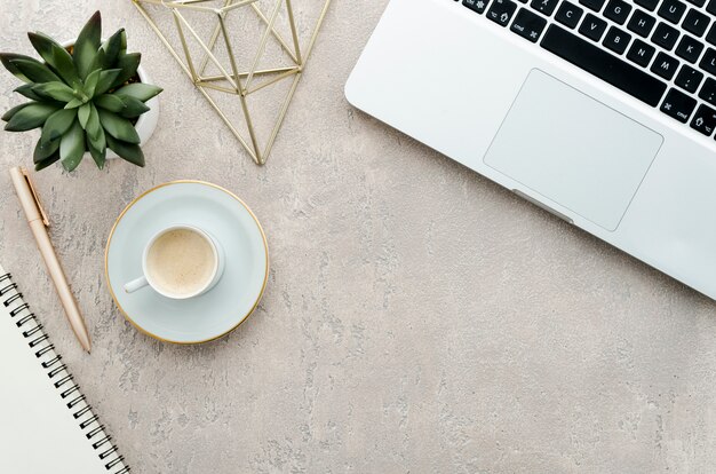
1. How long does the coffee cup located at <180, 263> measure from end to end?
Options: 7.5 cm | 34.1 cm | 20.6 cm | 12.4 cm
7.5 cm
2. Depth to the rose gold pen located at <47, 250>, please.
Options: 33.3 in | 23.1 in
33.3 in
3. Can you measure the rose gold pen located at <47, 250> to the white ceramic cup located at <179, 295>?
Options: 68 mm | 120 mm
120 mm
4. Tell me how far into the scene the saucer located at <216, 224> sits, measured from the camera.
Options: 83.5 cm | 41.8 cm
83.5 cm
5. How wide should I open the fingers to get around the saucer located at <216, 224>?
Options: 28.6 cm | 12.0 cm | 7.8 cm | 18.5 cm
12.0 cm
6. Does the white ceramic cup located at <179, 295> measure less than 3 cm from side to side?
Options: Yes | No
No
